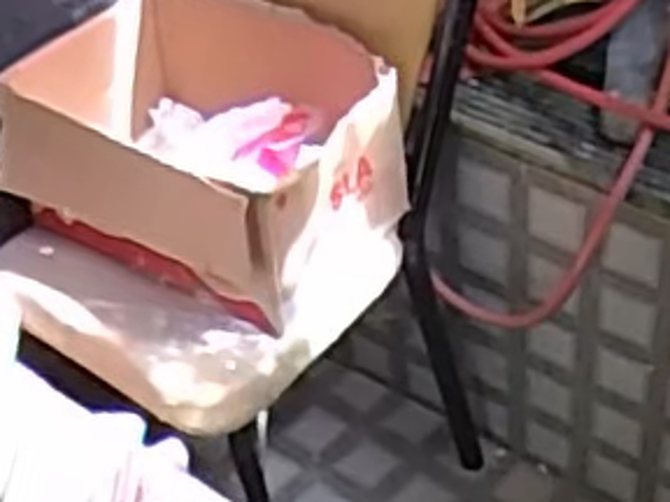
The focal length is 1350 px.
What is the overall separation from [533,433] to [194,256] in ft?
2.126

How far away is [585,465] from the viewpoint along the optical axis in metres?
1.730

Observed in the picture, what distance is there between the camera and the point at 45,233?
1464 mm

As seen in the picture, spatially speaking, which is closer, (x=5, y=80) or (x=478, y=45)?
(x=5, y=80)

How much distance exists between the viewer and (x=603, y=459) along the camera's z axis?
1.703 metres

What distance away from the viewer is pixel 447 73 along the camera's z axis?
1428mm

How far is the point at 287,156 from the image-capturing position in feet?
4.668

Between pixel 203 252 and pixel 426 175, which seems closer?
pixel 203 252

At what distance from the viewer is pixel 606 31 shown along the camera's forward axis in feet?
4.985

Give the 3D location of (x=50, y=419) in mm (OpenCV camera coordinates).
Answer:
(-277, 165, 1344)

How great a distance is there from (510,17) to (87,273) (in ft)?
1.934

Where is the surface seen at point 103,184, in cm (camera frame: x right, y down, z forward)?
(-22.5, -6.4, 136.2)

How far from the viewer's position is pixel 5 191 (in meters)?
1.440

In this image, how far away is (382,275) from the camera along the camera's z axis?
1.477 meters

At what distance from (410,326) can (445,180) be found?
0.313m

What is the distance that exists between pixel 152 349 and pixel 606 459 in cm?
65.2

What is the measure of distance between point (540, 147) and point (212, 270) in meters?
0.399

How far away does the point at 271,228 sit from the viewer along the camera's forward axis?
1264mm

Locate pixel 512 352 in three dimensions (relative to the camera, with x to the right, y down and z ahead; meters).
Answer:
(0.225, 0.128, 1.697)

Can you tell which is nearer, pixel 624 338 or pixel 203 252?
pixel 203 252

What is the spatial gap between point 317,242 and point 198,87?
28.4cm
